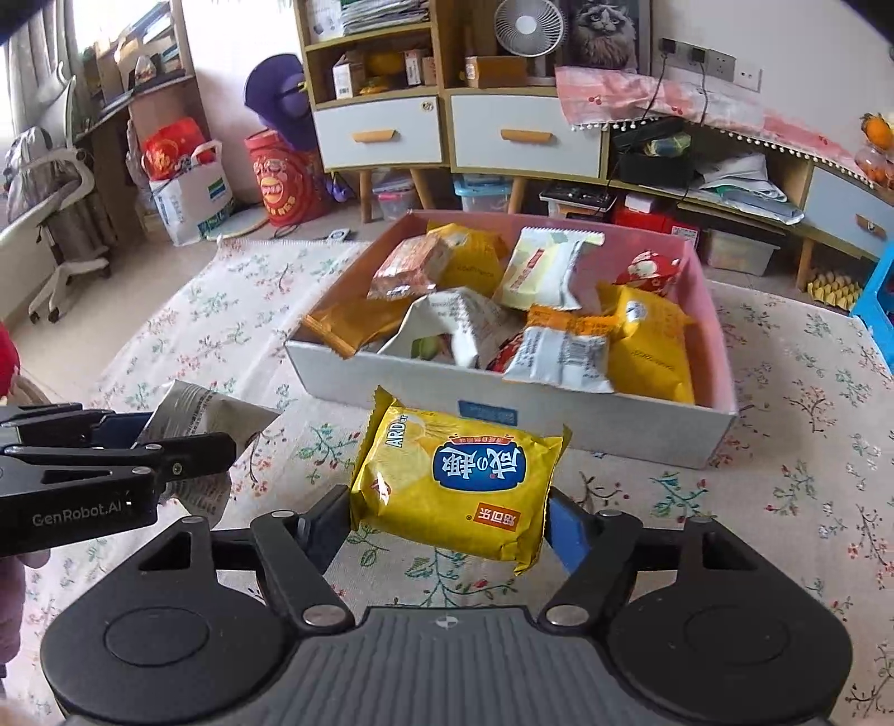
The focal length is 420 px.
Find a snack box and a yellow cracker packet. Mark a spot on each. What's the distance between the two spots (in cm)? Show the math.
Snack box: at (665, 432), depth ≈ 18.3 cm
Yellow cracker packet: at (439, 479), depth ≈ 12.5 cm
Gap in the image plane ≈ 10.9 cm
Depth gap = 18.3 − 12.5 = 5.8 cm
Distance = √(gap in the image plane² + depth gap²) = √(10.9² + 5.8²) = 12.3 cm
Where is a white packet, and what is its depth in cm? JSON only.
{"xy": [190, 409], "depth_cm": 16.9}
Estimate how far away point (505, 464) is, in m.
0.124
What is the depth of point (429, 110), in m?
0.845
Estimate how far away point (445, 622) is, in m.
0.055
